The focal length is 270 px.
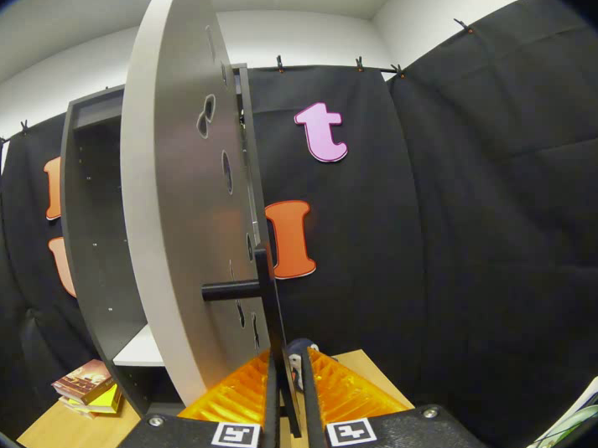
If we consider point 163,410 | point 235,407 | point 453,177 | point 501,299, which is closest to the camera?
point 235,407

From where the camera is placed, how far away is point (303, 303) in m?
0.906

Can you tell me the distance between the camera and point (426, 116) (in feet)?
2.912

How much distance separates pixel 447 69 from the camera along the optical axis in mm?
738

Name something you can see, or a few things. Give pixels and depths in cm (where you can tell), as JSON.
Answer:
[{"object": "white shelf", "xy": [143, 351], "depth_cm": 44.1}, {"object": "pale grey shoe cabinet door", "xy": [172, 201]}, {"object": "black bar handle", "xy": [267, 292]}, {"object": "table", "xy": [79, 435]}]

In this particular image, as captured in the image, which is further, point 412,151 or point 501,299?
point 412,151

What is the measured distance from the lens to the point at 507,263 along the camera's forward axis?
25.77 inches

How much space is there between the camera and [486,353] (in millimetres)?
674

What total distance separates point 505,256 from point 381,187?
513 millimetres

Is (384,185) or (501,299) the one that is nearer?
(501,299)

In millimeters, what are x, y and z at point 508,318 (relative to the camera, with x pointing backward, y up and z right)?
(-628, -328, 669)

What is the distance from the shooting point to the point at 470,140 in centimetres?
74.3

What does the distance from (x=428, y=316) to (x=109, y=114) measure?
121.0 cm

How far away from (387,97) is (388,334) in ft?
3.536

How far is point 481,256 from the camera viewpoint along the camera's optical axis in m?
0.747

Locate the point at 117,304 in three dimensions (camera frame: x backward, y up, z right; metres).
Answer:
(-0.490, -0.201, -0.402)

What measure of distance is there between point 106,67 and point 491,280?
193.2cm

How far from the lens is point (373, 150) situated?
0.960 m
